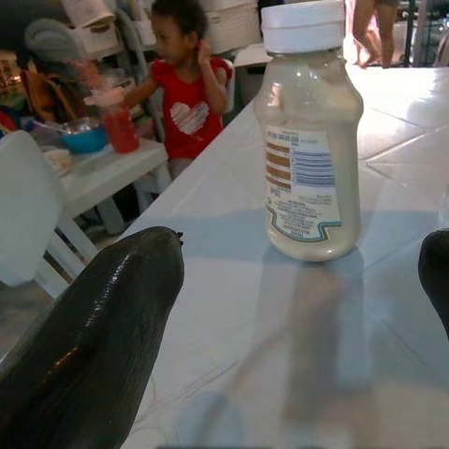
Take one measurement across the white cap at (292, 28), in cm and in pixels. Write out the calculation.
Real size ≈ 3.8 cm
Edges: (262, 32), (344, 22)
Apparent size = √((344 - 262)² + (32 - 22)²) = 83 px
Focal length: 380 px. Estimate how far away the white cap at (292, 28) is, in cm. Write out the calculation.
Distance = focal length × real size / apparent size = 380 × 3.8 / 83 = 17.4 cm
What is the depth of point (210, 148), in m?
0.419
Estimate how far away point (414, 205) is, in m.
0.285
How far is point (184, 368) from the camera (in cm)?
18.1
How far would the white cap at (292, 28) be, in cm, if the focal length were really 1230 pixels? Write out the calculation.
Distance = focal length × real size / apparent size = 1230 × 3.8 / 83 = 56.3 cm
